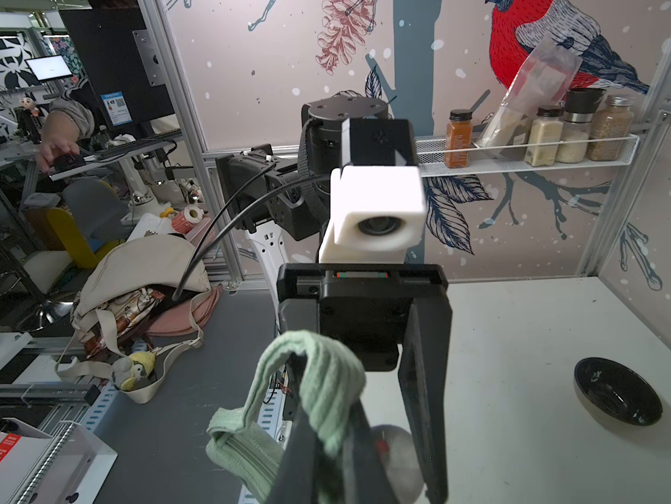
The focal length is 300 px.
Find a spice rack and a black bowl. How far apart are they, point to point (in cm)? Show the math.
Spice rack: at (495, 163), depth: about 63.9 cm
Black bowl: at (613, 388), depth: about 54.1 cm
Gap across the image: about 43.1 cm
Depth gap = 63.9 - 54.1 = 9.8 cm
Distance = sqrt(gap across the image^2 + depth gap^2) = sqrt(43.1^2 + 9.8^2) = 44.2 cm
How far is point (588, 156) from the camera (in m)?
0.620
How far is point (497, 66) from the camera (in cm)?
63.2
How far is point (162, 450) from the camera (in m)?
0.557
